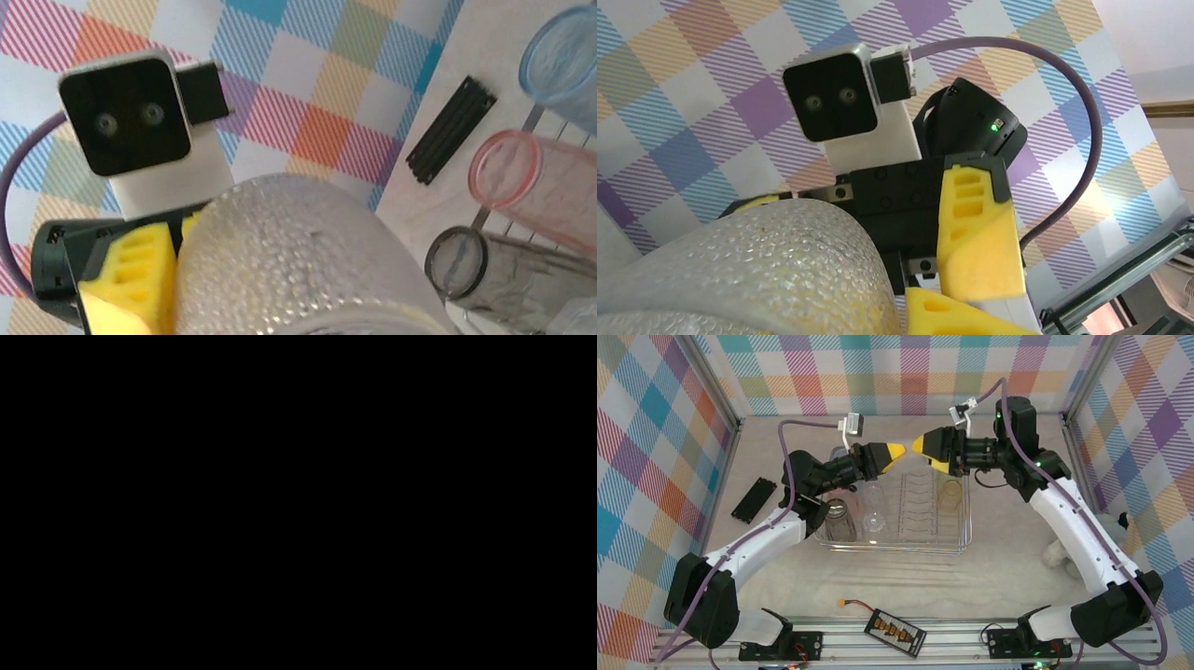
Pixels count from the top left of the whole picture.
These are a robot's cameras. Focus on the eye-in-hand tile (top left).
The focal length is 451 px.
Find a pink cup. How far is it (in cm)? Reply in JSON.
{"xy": [565, 189], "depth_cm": 31.2}
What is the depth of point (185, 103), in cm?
17.4
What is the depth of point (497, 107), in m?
0.572
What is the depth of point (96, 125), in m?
0.169
